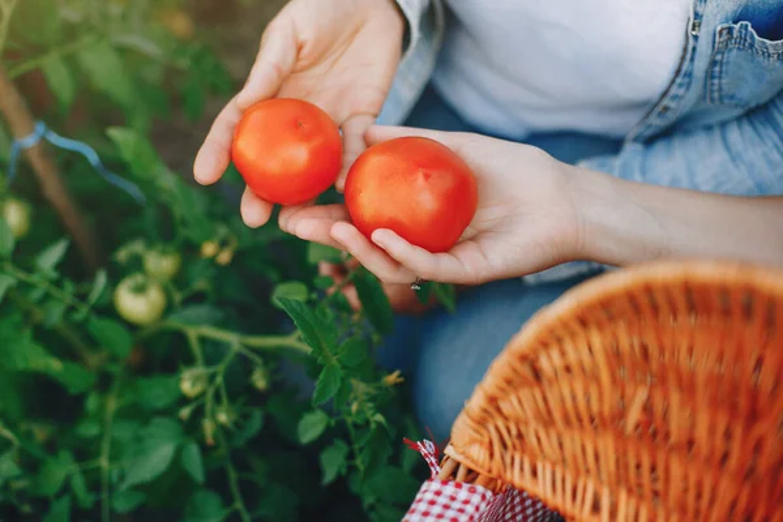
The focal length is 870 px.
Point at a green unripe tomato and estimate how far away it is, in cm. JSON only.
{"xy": [140, 299], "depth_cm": 58.0}
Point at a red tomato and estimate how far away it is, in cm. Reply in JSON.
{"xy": [413, 192], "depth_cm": 44.5}
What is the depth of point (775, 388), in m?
0.331
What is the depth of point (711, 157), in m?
0.531
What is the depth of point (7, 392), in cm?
55.6
